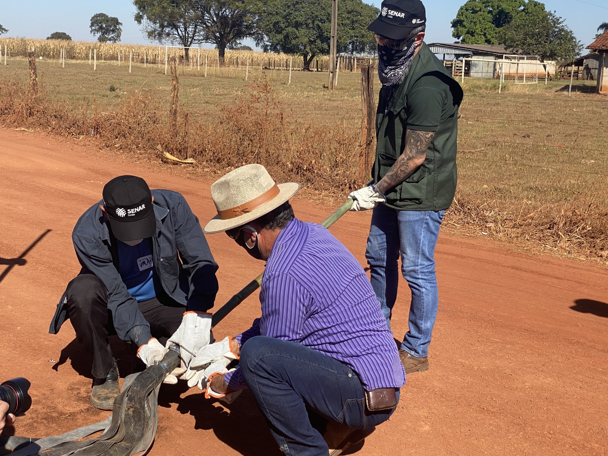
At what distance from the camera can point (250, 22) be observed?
72.1 m

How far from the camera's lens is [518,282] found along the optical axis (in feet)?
17.7

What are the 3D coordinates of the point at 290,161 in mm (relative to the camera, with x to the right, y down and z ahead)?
(-206, -996, 8695)

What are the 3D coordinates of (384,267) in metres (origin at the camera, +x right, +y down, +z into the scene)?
(0.53, 0.26, 3.86)

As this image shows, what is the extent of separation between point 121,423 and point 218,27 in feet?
240

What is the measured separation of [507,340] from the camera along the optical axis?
423 cm

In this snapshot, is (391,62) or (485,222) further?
(485,222)

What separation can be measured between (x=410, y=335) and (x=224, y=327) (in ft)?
4.57

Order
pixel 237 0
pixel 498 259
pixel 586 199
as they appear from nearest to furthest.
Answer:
pixel 498 259 → pixel 586 199 → pixel 237 0

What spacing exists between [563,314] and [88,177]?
6860mm

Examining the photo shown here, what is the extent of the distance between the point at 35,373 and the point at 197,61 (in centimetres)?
4364

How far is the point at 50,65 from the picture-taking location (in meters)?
39.8

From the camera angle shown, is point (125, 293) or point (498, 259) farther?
point (498, 259)

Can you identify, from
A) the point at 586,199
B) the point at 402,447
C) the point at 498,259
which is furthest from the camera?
the point at 586,199

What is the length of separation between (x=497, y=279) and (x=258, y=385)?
3591mm

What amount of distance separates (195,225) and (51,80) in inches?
1002

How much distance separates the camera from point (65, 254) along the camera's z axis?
570cm

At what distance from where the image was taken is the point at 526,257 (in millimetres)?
6055

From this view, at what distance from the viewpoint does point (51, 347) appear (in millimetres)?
3947

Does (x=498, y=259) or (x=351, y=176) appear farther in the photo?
(x=351, y=176)

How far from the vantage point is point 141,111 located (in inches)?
412

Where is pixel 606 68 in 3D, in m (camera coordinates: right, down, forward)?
(14.57, -7.65, 27.98)

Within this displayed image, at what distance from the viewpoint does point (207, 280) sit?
3.39 metres
